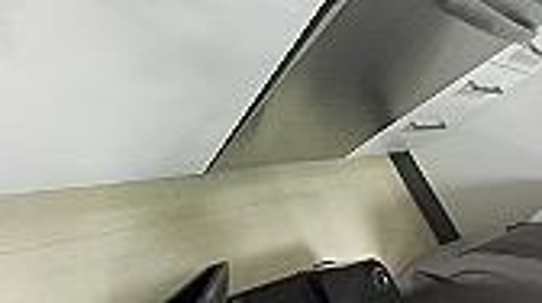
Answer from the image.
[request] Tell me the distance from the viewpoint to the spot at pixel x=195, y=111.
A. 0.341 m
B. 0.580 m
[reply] B. 0.580 m
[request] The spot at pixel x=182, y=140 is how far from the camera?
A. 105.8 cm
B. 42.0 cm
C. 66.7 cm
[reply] C. 66.7 cm
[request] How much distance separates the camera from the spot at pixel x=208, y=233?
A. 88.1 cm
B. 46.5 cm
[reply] A. 88.1 cm
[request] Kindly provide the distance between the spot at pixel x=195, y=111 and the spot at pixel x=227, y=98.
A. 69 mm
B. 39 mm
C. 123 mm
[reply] A. 69 mm
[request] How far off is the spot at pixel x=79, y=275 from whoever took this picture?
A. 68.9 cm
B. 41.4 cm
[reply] A. 68.9 cm
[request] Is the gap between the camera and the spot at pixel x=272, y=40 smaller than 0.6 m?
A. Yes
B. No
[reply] A. Yes
